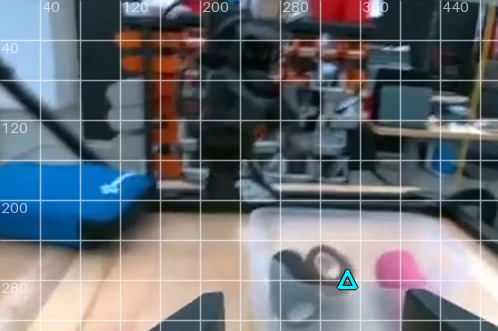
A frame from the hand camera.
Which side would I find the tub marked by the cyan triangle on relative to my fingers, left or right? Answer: right
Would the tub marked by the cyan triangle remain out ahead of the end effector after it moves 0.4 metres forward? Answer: No
